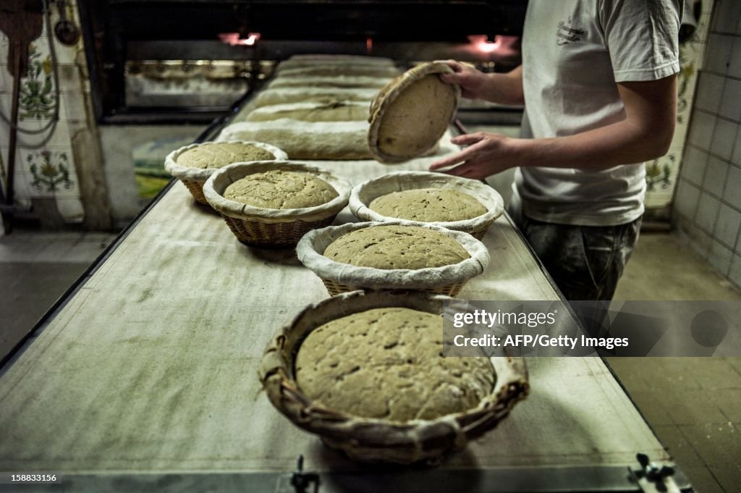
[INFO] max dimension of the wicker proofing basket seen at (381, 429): 23.7 cm.
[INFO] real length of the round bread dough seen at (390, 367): 20.2 cm.
